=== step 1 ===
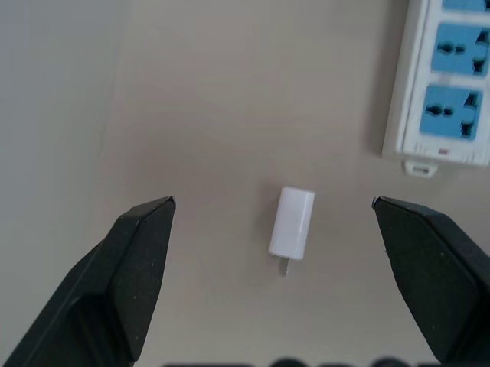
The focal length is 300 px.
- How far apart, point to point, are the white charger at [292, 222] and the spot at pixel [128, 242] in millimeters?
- 141 millimetres
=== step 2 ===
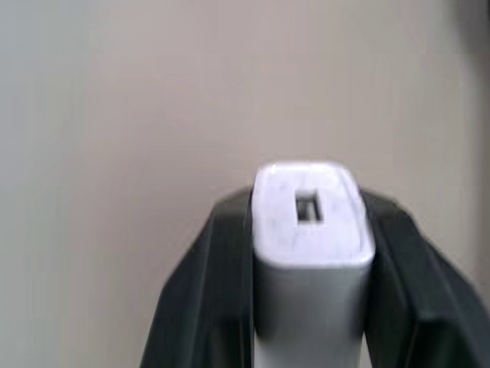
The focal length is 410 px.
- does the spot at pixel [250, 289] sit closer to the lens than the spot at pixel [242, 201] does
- Yes
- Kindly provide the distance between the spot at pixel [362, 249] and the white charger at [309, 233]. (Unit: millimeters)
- 9 millimetres
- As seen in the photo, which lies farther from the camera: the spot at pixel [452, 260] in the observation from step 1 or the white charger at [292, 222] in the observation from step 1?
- The white charger at [292, 222] in the observation from step 1
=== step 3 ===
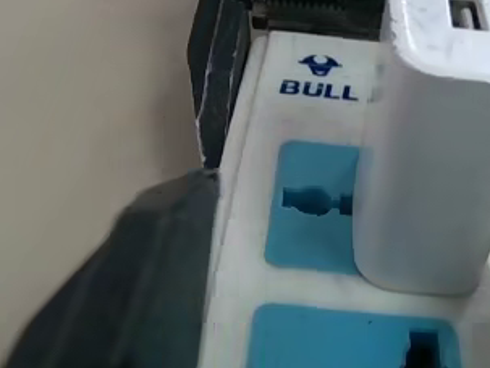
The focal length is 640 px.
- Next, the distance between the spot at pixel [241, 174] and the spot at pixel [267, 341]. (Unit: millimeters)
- 41 millimetres
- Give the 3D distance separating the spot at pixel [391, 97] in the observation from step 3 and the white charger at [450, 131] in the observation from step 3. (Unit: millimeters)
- 10 millimetres
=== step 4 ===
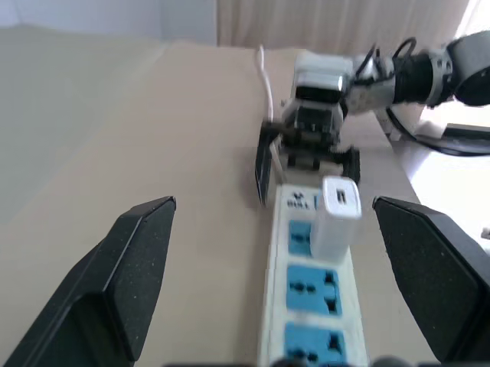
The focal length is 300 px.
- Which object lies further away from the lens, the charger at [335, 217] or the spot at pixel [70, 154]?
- The spot at pixel [70, 154]
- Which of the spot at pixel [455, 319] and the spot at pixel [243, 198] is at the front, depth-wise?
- The spot at pixel [455, 319]
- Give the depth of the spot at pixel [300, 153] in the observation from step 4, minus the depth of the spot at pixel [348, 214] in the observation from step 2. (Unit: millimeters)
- 238 millimetres
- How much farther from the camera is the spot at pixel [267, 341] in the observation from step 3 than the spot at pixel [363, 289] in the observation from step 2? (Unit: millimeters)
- 37 millimetres
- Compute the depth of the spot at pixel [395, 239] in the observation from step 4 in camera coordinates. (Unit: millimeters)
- 90 millimetres
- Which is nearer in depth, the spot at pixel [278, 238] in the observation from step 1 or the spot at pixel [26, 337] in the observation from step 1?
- The spot at pixel [26, 337] in the observation from step 1
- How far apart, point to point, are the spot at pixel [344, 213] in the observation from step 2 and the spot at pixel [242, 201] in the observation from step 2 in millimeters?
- 21 millimetres
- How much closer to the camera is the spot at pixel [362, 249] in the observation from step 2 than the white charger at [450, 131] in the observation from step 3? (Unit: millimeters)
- 20 millimetres
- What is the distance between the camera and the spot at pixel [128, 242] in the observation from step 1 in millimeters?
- 68 millimetres
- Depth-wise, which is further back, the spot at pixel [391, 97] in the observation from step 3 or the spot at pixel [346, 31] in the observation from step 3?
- The spot at pixel [346, 31] in the observation from step 3
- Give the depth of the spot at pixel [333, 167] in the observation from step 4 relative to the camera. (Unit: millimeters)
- 347 millimetres
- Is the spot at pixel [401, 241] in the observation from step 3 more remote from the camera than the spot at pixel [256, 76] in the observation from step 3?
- No
